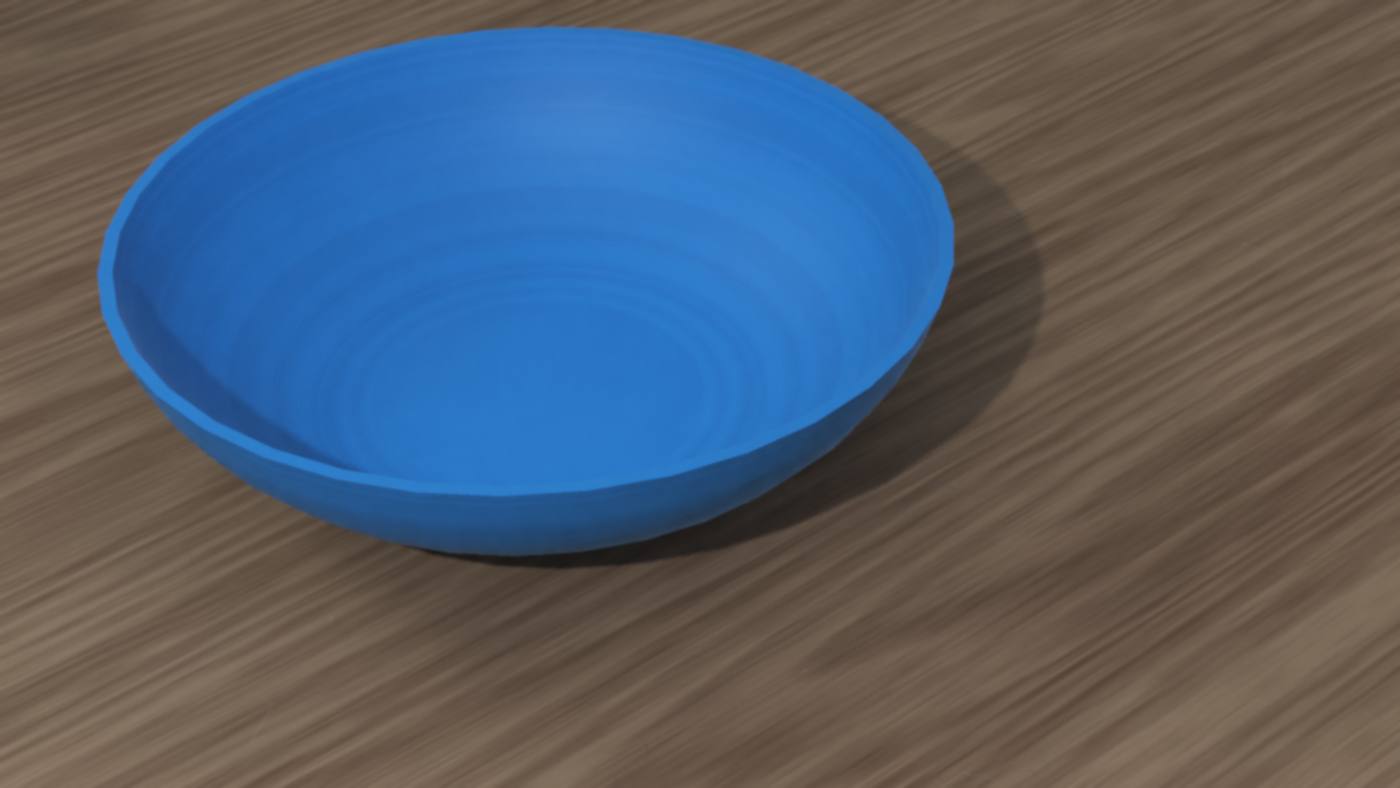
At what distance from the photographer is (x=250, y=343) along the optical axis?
532 mm

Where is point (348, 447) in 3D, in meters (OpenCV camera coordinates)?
(-0.076, 0.012, 0.517)

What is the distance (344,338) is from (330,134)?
52 mm

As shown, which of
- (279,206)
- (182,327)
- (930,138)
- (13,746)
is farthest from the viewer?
(930,138)

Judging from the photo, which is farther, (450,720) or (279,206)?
(279,206)

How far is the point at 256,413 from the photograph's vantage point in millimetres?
514

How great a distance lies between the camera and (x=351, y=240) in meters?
0.564

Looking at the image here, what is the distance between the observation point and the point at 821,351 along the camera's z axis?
529 millimetres

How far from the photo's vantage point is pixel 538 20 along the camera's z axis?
68.5cm

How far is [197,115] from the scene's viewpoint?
25.32 inches

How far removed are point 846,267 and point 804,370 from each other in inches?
1.11

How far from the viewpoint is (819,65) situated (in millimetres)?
662

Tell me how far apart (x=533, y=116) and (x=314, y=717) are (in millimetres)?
183

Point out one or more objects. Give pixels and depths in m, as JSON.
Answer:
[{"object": "bowl", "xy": [527, 284], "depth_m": 0.568}]

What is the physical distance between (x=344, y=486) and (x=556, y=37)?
6.86 inches

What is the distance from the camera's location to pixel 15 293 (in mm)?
575

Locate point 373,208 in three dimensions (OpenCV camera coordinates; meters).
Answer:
(-0.078, -0.044, 0.569)

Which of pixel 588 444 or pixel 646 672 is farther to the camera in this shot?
pixel 588 444
